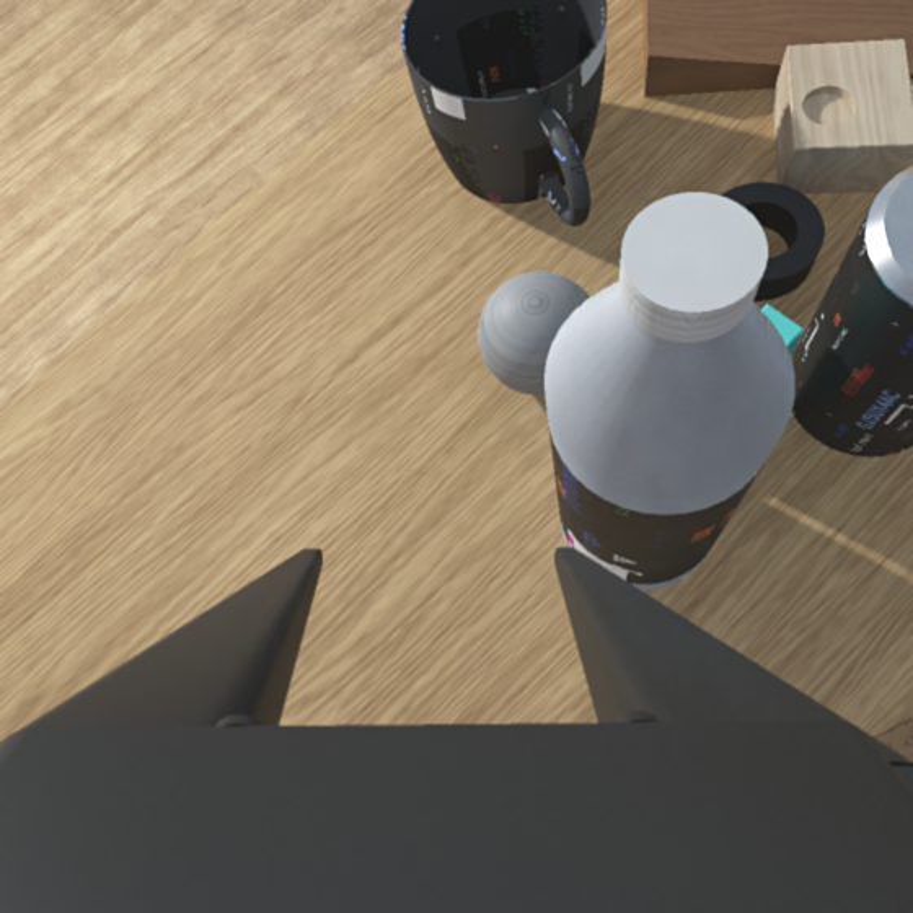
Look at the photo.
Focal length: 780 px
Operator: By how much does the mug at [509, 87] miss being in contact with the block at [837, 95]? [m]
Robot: 0.091 m.
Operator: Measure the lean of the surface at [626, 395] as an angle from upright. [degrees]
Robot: 28 deg.
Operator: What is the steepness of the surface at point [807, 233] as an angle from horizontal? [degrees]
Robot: 0 deg.
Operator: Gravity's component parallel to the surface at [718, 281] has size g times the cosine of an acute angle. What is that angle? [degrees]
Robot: 90 deg.
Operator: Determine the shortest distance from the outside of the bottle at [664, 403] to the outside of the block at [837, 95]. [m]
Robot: 0.152 m.
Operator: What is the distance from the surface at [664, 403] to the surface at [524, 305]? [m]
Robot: 0.155 m.
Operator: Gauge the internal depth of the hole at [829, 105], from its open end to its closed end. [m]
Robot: 0.005 m.
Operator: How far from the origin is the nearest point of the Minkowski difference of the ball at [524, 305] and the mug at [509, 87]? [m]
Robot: 0.030 m.
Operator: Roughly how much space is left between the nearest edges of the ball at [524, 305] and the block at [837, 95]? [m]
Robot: 0.123 m.
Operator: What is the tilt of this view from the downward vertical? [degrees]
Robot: 22 deg.
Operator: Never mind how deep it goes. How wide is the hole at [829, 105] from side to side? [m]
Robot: 0.024 m.
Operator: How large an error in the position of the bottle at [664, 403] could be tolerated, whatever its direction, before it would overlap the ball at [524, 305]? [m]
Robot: 0.027 m.
